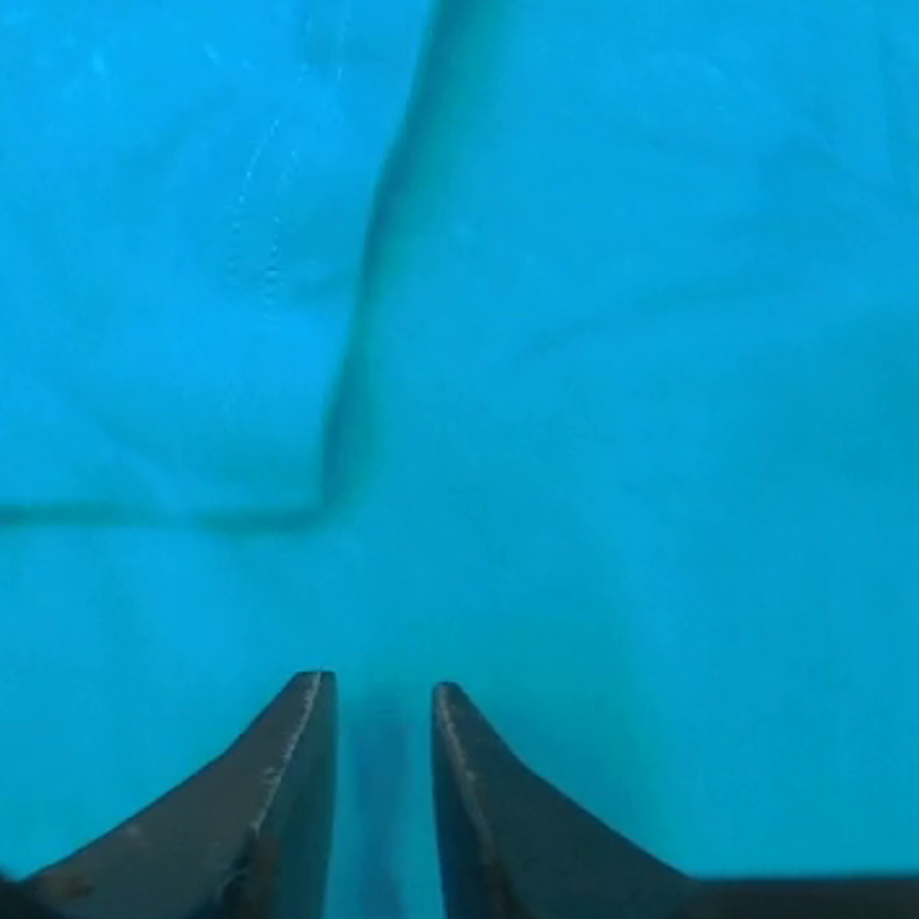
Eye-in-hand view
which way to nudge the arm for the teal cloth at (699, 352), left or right Right.
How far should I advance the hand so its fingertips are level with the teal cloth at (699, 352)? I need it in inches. Around 2.5 in.
